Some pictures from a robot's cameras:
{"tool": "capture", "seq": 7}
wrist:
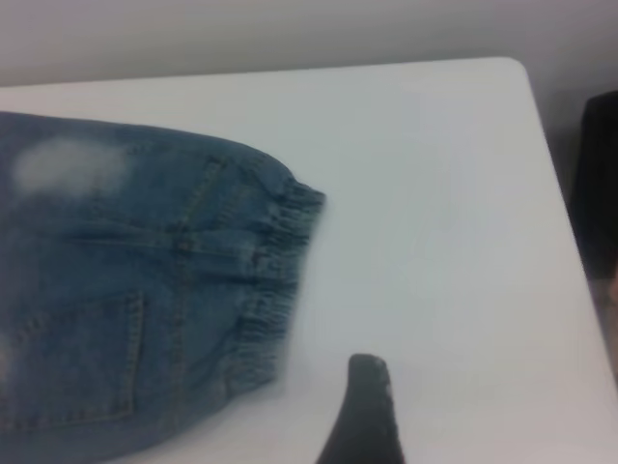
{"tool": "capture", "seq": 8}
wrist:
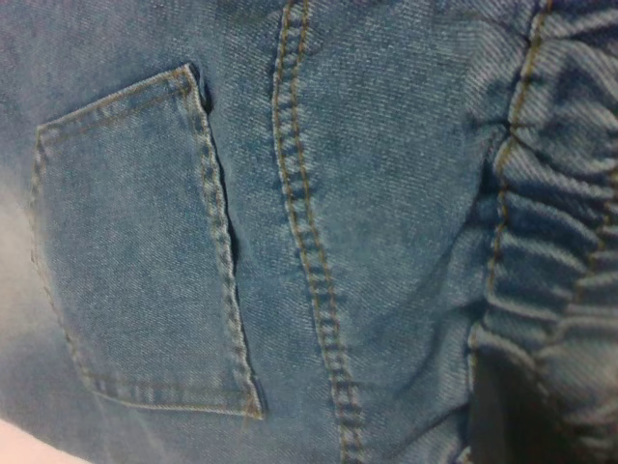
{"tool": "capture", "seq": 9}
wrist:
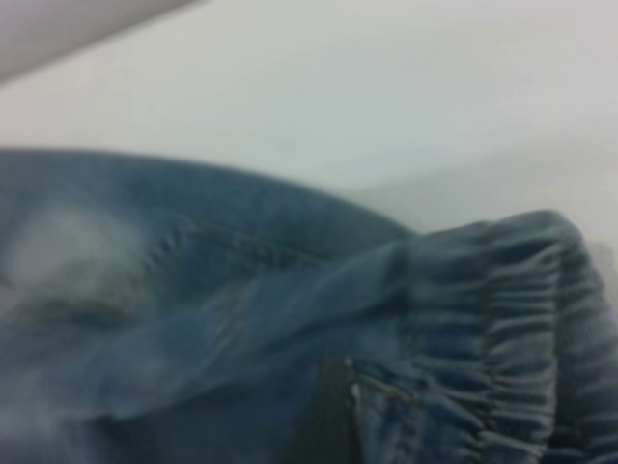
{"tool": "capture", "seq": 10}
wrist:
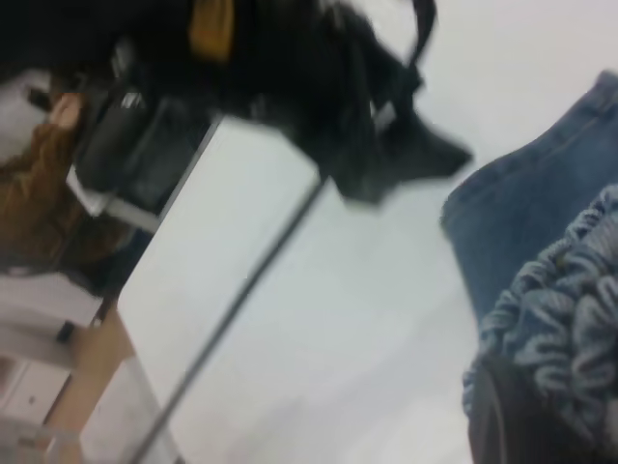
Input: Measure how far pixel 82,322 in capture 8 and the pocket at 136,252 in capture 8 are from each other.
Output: about 5 cm
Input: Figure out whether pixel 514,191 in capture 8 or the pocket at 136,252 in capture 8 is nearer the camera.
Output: pixel 514,191 in capture 8
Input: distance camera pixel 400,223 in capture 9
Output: about 25 cm
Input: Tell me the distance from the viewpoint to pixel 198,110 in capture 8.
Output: about 19 cm
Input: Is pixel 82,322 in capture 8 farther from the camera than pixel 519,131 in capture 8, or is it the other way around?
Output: pixel 82,322 in capture 8
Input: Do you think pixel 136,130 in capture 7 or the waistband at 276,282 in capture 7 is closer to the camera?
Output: the waistband at 276,282 in capture 7
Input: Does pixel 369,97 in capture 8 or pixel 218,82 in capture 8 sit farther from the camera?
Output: pixel 218,82 in capture 8
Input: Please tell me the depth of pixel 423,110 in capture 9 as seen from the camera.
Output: about 26 cm
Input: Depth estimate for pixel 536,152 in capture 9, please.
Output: about 23 cm
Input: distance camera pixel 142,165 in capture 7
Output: about 63 cm
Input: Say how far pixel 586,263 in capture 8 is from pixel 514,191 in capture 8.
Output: about 2 cm
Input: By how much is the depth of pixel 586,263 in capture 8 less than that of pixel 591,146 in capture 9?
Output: 9 cm
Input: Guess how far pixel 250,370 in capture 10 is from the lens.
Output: about 63 cm
